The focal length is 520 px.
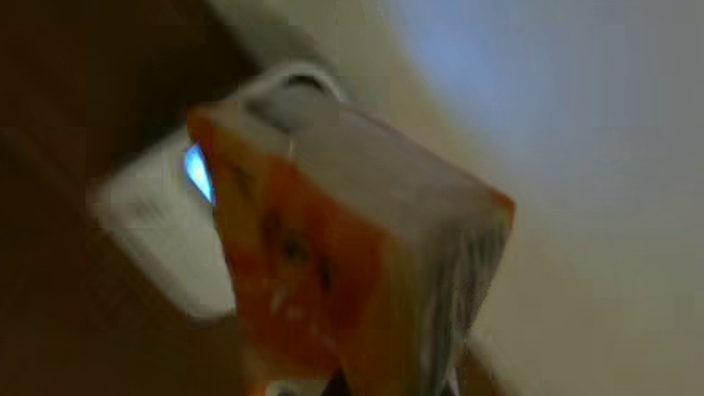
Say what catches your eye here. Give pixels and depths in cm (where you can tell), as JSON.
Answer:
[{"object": "orange packet", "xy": [343, 289]}, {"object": "white scanner", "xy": [168, 225], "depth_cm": 26.2}]

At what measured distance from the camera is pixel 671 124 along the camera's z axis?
0.22 m

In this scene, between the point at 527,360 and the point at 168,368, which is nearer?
the point at 168,368

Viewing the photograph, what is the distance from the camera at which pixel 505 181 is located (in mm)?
302

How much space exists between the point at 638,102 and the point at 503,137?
73mm

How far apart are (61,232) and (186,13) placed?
0.528 feet

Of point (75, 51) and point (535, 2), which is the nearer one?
point (535, 2)

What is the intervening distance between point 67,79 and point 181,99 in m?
0.06

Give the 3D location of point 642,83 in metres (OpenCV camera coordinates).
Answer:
(0.128, -0.051, 0.218)

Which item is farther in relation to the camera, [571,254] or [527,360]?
[527,360]

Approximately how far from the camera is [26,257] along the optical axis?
270 millimetres

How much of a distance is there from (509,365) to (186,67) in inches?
13.44

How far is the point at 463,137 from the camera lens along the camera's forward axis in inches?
11.74

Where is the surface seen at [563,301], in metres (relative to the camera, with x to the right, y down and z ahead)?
(0.143, 0.070, 0.336)

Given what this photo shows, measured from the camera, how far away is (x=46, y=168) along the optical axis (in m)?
0.28

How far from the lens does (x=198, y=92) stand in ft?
1.12

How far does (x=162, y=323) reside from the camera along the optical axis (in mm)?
299

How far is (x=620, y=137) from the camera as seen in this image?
239mm
